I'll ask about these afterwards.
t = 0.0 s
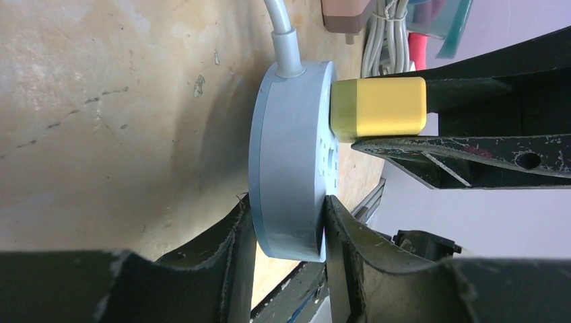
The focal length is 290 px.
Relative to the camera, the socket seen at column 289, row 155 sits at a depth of 4 inches.
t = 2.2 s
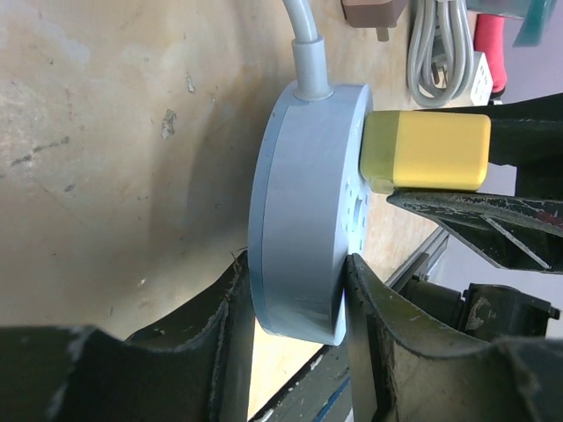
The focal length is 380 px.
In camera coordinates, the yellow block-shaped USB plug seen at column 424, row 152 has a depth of 5 inches.
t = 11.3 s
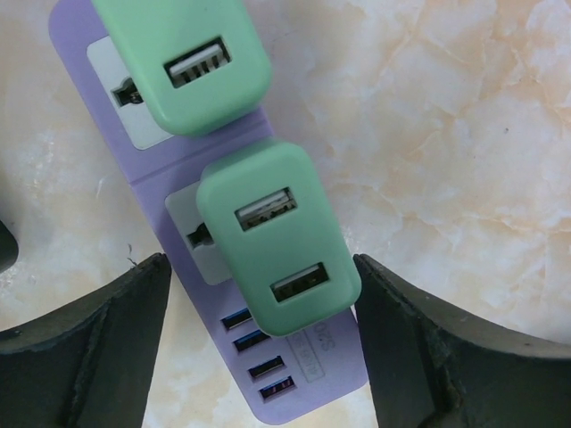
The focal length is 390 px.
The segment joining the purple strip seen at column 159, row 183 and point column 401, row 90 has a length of 4 inches.
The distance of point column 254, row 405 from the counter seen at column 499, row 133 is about 6 inches.
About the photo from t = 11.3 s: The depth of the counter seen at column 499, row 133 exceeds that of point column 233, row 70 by 4 inches.
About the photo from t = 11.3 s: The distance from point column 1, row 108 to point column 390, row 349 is 6 inches.
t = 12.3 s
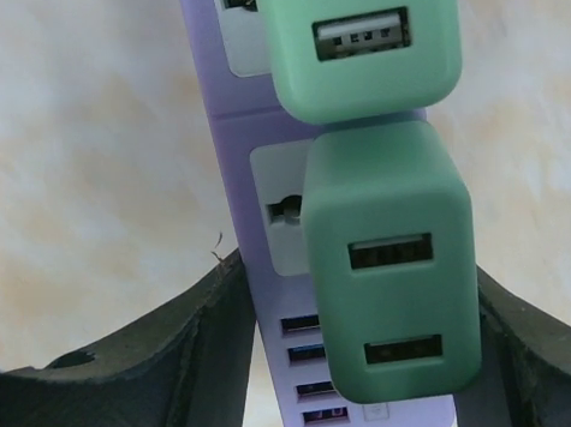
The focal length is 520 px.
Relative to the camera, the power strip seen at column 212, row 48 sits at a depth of 4 inches.
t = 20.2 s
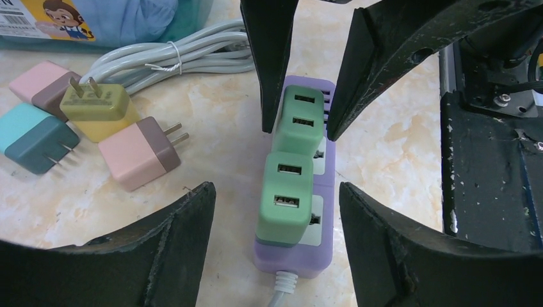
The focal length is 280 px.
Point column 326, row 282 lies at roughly 7 inches from the camera.
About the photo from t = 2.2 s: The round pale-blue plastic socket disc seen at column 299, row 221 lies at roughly 4 inches from the camera.
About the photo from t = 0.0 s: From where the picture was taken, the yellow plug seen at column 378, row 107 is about 5 inches away.
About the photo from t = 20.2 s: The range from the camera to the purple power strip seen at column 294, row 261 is 6 inches.
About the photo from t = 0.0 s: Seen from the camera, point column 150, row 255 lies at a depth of 5 inches.
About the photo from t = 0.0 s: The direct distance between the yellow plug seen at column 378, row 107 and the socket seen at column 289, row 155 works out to 2 inches.
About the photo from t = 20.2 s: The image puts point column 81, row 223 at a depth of 8 inches.
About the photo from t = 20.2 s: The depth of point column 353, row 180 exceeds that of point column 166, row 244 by 6 inches.
